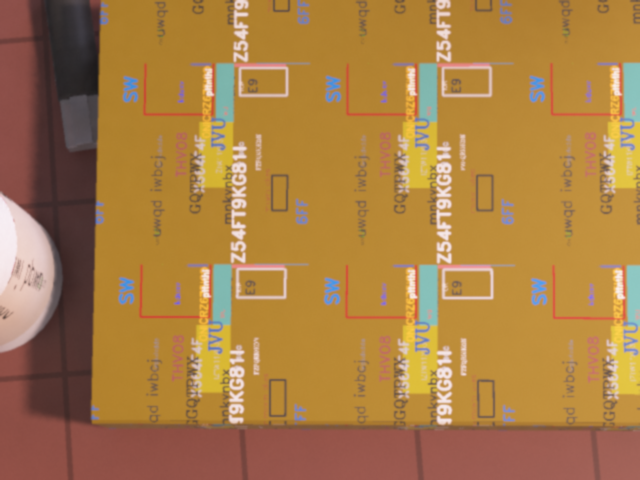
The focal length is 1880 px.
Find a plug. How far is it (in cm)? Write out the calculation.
Location: (75, 70)
Edge pixels: (55, 76), (98, 70)
Apparent size = √((98 − 55)² + (76 − 70)²) = 43 px
Physical size ≈ 1.3 cm
Depth = focal length × physical size ÷ apparent size = 1880 × 1.3 ÷ 43 = 56.8 cm
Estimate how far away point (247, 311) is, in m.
0.529
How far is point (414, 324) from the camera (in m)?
0.527
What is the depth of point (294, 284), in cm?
53.0
